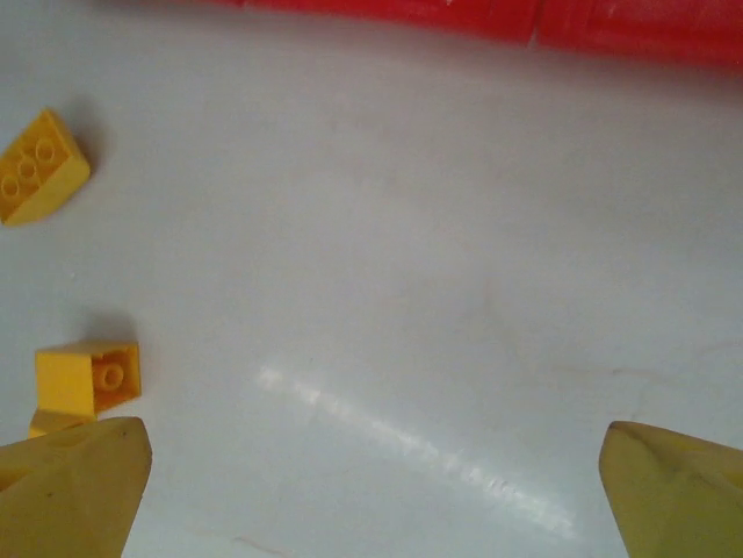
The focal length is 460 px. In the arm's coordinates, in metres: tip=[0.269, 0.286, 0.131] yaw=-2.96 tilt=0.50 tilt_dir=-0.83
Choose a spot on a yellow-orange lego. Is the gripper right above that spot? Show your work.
Yellow-orange lego: at (86, 377)
Spot straight below the gripper: (446, 342)
Error right in the image ≈ -0.176 m
Error up in the image ≈ -0.022 m
Image right, in the arm's axes = (cos(yaw), sin(yaw)) = (cos(-2.96), sin(-2.96)) = (-0.984, -0.181)
Image up, in the arm's axes = (-sin(yaw), cos(yaw)) = (0.181, -0.984)
Move = error right × image right + error up × image up = -0.176 × (-0.984, -0.181) + (-0.022) × (0.181, -0.984) = (0.169, 0.054) m
Goal = tip + move = (0.269, 0.286) + (0.169, 0.054) = (0.438, 0.340) m
Length of the move = √(0.169² + 0.054²) = 0.177 m
Lined up (within 0.02 m)? 0.177 ≥ 0.02, so no
